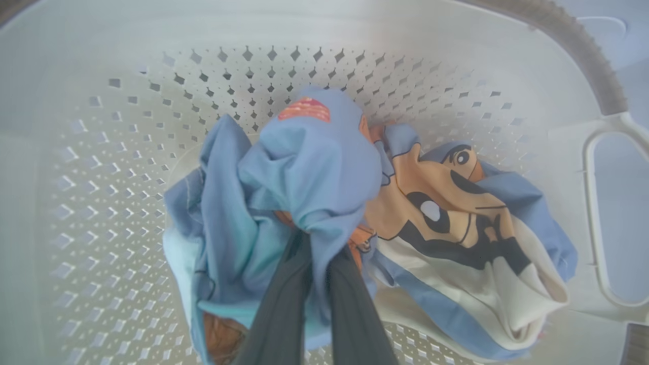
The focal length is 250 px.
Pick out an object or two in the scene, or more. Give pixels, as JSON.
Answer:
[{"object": "basket", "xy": [117, 152]}, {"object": "clothes", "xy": [310, 162]}]

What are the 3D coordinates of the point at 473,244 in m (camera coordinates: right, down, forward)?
(0.086, 0.038, 0.143)

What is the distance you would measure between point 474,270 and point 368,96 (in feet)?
0.406

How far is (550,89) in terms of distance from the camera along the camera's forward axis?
13.8 cm

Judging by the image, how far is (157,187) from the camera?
159 mm

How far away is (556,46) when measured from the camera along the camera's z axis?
122mm

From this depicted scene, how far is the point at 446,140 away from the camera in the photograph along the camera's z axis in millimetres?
197

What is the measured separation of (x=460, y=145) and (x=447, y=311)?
110 mm

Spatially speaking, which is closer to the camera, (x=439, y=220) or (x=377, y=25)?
(x=377, y=25)

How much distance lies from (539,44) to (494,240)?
105 millimetres

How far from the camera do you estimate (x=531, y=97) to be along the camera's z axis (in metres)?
0.147

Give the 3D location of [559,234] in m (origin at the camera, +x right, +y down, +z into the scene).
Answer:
(0.124, 0.030, 0.128)

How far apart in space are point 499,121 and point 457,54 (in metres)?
0.064

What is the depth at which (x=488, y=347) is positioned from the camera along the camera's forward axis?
0.126m

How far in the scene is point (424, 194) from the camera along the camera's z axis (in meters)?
0.170

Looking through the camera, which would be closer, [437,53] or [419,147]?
[437,53]

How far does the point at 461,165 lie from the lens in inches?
6.53

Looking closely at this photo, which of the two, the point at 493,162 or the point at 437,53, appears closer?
the point at 437,53
